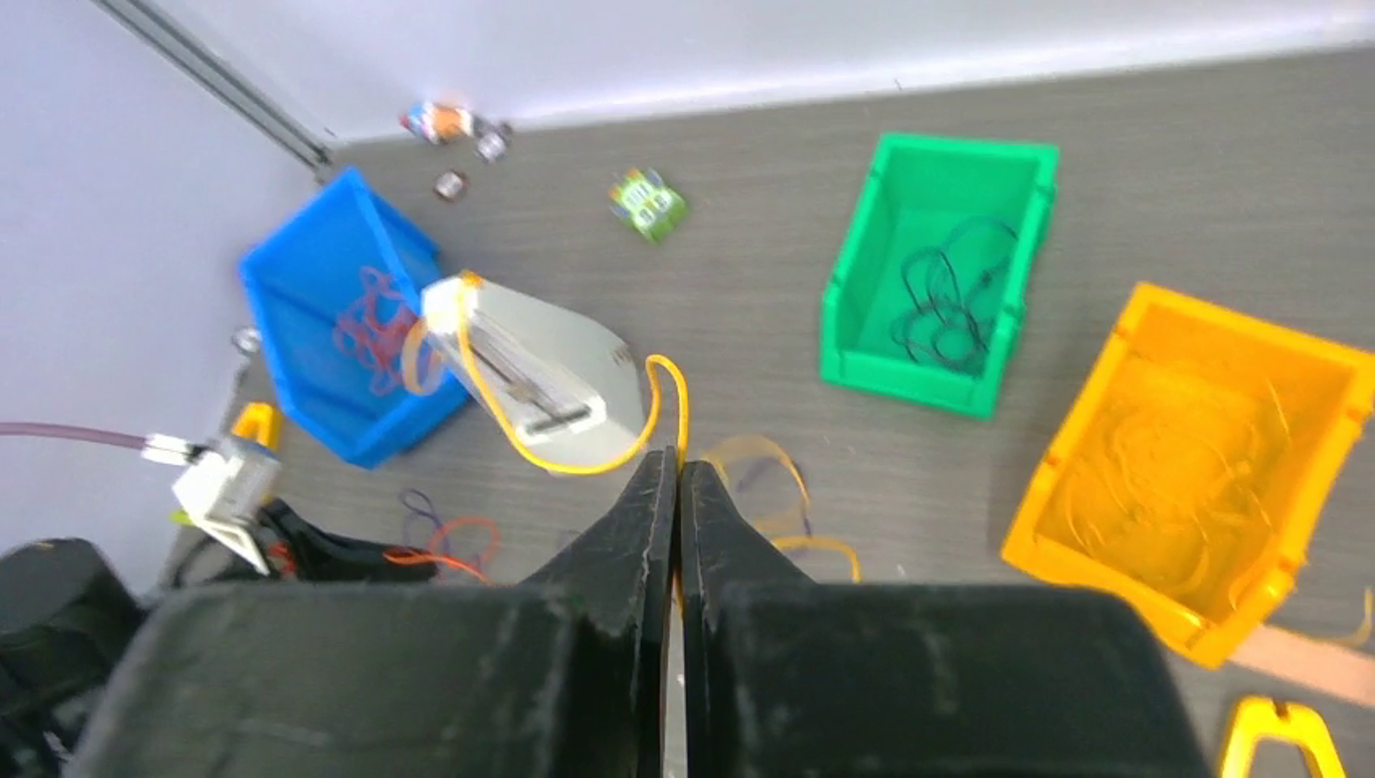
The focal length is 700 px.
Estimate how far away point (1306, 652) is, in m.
0.378
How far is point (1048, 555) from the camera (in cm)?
40.9
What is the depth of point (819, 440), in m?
0.528
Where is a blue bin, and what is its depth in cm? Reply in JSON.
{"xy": [346, 235], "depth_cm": 69.6}
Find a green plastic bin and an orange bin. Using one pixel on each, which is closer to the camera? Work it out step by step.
Green plastic bin: at (957, 198), depth ≈ 52.6 cm
Orange bin: at (1205, 438), depth ≈ 43.4 cm
Compare the depths: 43.4 < 52.6
Closer to the camera: orange bin
